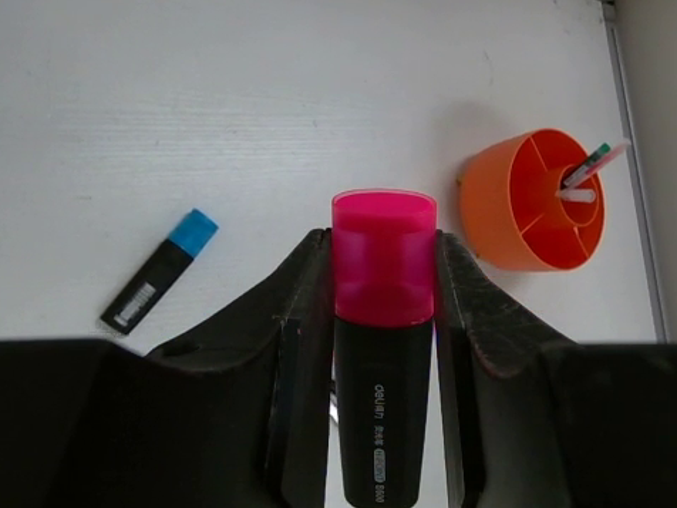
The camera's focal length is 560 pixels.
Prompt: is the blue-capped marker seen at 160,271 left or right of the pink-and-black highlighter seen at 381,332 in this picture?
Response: Left.

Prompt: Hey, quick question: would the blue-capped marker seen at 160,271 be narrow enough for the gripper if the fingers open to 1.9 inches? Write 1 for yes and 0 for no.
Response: 1

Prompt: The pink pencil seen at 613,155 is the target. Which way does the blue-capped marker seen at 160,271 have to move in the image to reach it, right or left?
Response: Right.

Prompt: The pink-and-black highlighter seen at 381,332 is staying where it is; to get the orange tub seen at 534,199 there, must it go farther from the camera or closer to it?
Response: Closer.

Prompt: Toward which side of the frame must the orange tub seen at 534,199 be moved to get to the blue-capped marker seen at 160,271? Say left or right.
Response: Left.

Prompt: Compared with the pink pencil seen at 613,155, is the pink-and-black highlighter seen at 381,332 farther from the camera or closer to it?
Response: Closer.

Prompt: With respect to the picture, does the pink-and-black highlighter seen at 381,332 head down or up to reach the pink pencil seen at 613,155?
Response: Up.

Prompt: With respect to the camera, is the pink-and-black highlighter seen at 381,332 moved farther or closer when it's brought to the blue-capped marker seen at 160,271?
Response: Farther.

